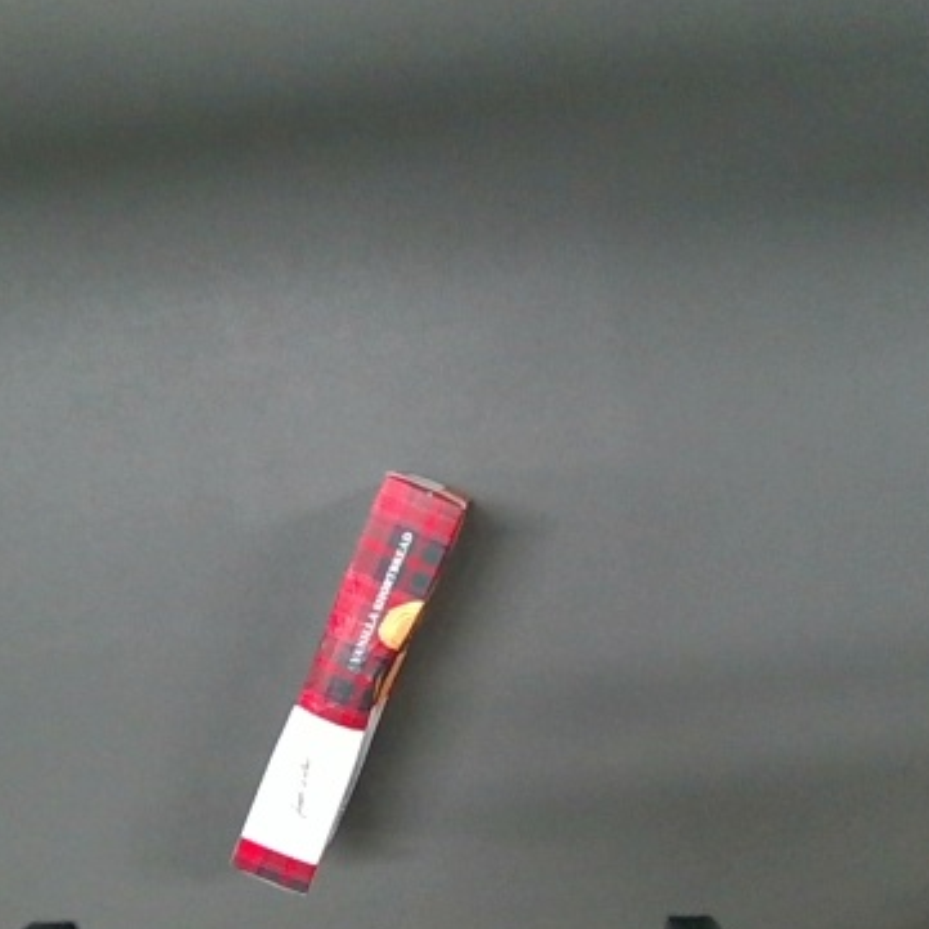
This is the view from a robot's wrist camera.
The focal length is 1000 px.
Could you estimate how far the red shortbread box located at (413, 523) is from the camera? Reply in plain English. Depth: 473 mm.
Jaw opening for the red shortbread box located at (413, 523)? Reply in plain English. It's about 42 mm across.
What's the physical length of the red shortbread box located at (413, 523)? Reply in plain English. 220 mm.
